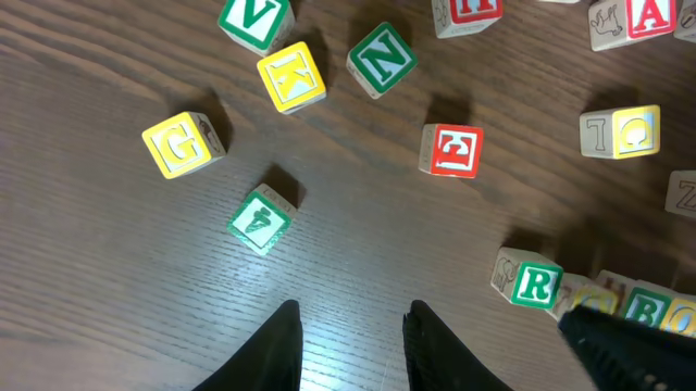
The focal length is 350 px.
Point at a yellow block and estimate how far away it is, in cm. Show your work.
Location: (636, 121)
Endpoints: (636, 108), (636, 155)
Span in pixels = 155 - 108 = 47 px
True span ≈ 2.9 cm
Depth = focal length · true span / span in pixels = 350 · 2.9 / 47 = 21.6 cm
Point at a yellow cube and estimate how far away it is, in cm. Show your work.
Location: (182, 141)
Endpoints: (155, 158), (212, 129)
Span in pixels = √((212 - 155)² + (158 - 129)²) = 64 px
True span ≈ 3.6 cm
Depth = focal length · true span / span in pixels = 350 · 3.6 / 64 = 19.7 cm
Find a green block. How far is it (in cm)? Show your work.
Location: (539, 276)
Endpoints: (532, 306), (542, 264)
Span in pixels = √((542 - 532)² + (306 - 264)²) = 43 px
True span ≈ 2.9 cm
Depth = focal length · true span / span in pixels = 350 · 2.9 / 43 = 23.6 cm
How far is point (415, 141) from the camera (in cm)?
23.7
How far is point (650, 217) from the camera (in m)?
0.26
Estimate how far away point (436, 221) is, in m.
0.25
